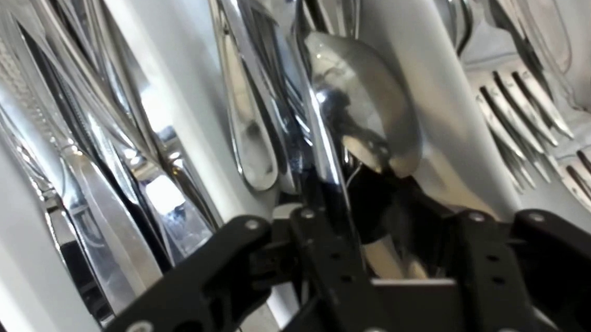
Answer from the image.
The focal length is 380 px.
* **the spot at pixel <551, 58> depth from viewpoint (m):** 0.16
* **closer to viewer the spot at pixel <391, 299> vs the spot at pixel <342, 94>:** spot at pixel <391, 299>
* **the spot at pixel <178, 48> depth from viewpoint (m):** 0.15
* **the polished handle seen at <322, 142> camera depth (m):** 0.14
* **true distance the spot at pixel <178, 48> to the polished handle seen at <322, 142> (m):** 0.07
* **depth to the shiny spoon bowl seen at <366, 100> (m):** 0.14
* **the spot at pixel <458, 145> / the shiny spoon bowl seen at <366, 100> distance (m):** 0.04
